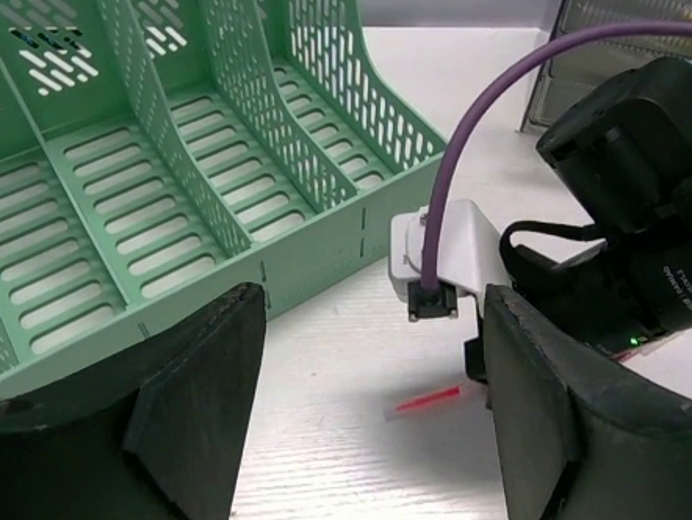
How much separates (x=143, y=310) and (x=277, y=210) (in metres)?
0.172

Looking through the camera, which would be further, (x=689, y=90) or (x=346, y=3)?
(x=346, y=3)

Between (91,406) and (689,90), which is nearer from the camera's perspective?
(91,406)

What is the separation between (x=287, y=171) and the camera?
52.0 cm

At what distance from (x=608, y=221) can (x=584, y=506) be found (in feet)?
0.735

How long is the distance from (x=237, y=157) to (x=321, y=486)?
0.284 m

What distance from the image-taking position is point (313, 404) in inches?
16.68

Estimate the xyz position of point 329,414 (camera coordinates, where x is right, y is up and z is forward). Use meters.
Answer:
(-0.010, -0.103, 0.420)

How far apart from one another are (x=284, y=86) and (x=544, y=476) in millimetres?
556

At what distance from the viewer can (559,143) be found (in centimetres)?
26.0

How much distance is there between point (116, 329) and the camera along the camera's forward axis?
36.2cm

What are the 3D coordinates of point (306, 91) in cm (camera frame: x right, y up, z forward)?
(-3.8, 16.2, 58.9)

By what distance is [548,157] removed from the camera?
0.269 m

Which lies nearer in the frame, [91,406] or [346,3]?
[91,406]

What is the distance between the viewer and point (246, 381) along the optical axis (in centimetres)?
13.6

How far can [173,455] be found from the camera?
0.094m

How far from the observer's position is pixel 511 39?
0.659 meters

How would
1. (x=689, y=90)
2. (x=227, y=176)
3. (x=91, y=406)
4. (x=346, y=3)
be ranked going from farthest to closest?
(x=227, y=176)
(x=346, y=3)
(x=689, y=90)
(x=91, y=406)

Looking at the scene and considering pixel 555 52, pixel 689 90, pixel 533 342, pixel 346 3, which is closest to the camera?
pixel 533 342

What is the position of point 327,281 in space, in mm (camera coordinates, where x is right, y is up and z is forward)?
(-13, -15, 467)

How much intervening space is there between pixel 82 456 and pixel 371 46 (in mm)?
628

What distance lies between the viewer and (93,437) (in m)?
0.071

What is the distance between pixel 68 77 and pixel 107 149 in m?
0.065
